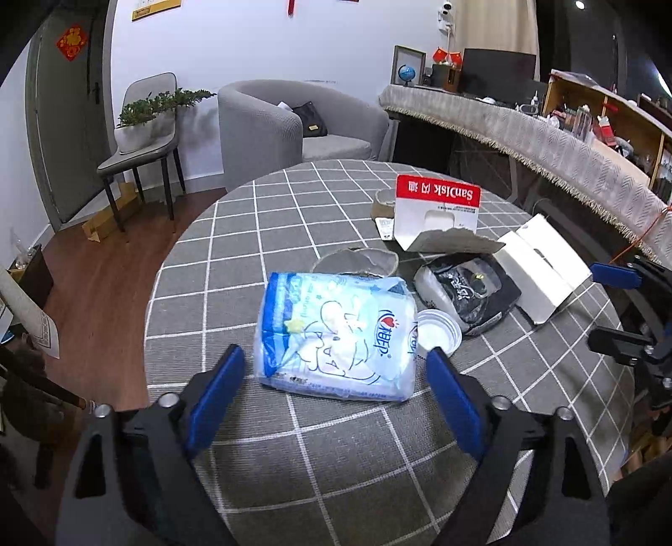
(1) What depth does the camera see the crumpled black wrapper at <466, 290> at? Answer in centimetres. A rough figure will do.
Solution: approx. 14cm
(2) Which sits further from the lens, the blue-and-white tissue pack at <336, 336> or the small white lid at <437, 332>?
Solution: the small white lid
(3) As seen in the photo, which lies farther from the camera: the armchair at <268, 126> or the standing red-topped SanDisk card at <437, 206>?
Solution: the armchair
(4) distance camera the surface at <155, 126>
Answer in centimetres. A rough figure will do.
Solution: approx. 92cm
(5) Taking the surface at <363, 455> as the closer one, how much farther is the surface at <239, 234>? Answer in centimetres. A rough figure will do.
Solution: approx. 11cm
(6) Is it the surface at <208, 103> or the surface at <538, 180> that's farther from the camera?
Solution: the surface at <208, 103>
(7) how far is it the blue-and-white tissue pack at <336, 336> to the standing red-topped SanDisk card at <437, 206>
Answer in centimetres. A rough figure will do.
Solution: approx. 13cm
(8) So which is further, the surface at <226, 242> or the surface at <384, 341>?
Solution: the surface at <226, 242>
